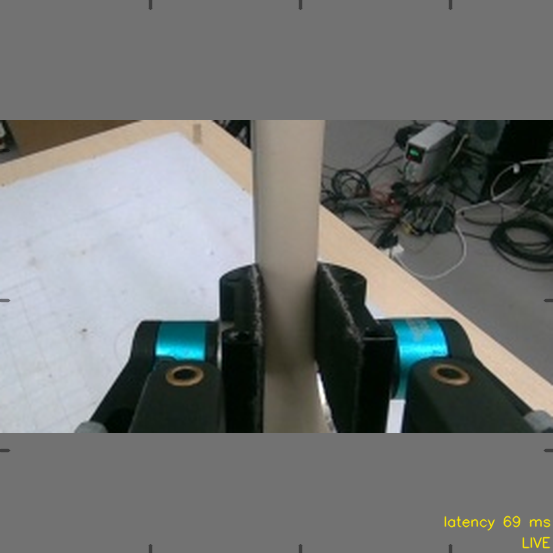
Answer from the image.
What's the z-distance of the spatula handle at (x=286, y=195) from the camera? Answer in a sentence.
The range from the camera to the spatula handle at (x=286, y=195) is 9cm.
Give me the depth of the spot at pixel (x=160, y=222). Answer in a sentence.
Measured from the camera, the spot at pixel (x=160, y=222) is 53cm away.
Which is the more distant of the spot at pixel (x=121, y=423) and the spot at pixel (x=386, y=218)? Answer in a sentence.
Of the spot at pixel (x=121, y=423) and the spot at pixel (x=386, y=218), the one with the larger depth is the spot at pixel (x=386, y=218).
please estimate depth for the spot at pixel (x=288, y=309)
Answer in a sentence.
The camera sees the spot at pixel (x=288, y=309) at a depth of 10cm.
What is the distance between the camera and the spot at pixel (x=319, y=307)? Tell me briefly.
The spot at pixel (x=319, y=307) sits 10cm from the camera.
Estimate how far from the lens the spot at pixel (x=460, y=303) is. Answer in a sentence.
The spot at pixel (x=460, y=303) appears at a camera distance of 133cm.
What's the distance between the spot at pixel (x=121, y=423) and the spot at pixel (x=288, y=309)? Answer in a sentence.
Between the spot at pixel (x=121, y=423) and the spot at pixel (x=288, y=309), the distance is 5cm.
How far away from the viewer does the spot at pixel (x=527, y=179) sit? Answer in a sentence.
The distance from the camera to the spot at pixel (x=527, y=179) is 156cm.
